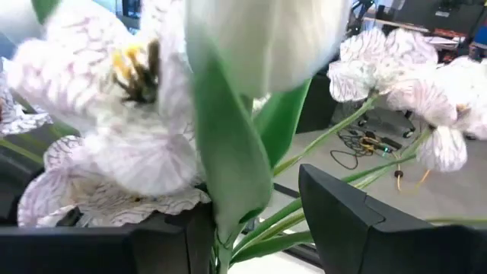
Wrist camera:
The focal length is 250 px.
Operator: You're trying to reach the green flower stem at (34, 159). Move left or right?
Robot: Left.
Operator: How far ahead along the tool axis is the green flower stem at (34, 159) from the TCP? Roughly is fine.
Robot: 3 centimeters.
